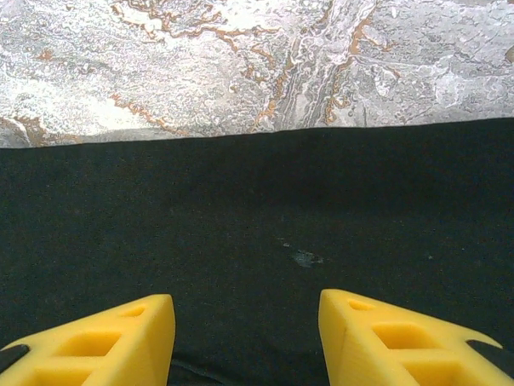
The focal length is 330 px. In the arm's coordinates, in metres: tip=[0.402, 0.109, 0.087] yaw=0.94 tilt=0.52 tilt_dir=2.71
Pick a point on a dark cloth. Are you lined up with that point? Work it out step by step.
Dark cloth: pixel (238, 226)
Where the gripper would land: (260, 269)
Offset right in the picture ≈ -0.010 m
Offset up in the picture ≈ 0.020 m
Picture right, in the arm's axes = (cos(yaw), sin(yaw)) = (cos(0.94), sin(0.94)) = (0.590, 0.808)
Picture up, in the arm's axes = (-sin(yaw), cos(yaw)) = (-0.808, 0.590)
Move = offset right * picture right + offset up * picture up = -0.010 * (0.590, 0.808) + 0.020 * (-0.808, 0.590) = (-0.022, 0.004) m
New position = tip + move = (0.402, 0.109) + (-0.022, 0.004) = (0.380, 0.113) m
Distance to move = sqrt((-0.022)^2 + 0.004^2) = 0.022 m
Lined up (within 0.02 m)? 0.022 >= 0.02, so no
